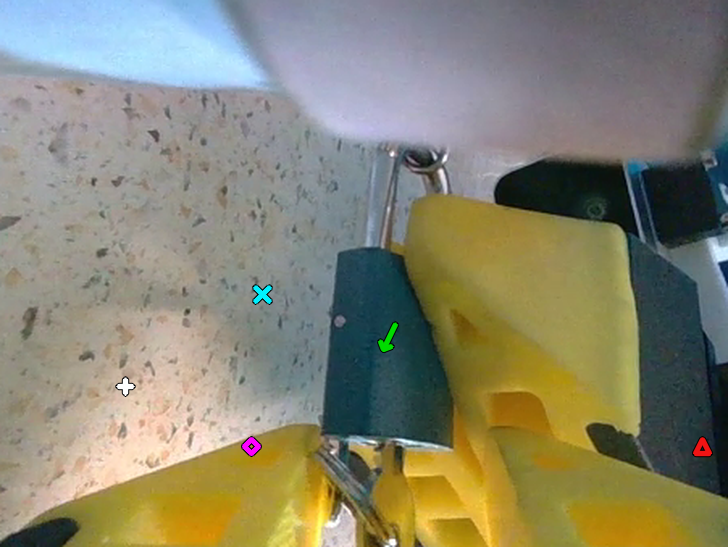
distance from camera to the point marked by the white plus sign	4.3 inches
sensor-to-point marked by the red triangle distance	3.9 inches
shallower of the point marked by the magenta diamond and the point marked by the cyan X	the point marked by the magenta diamond
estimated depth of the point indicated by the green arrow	3.2 inches
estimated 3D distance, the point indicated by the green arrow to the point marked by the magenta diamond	0.8 inches
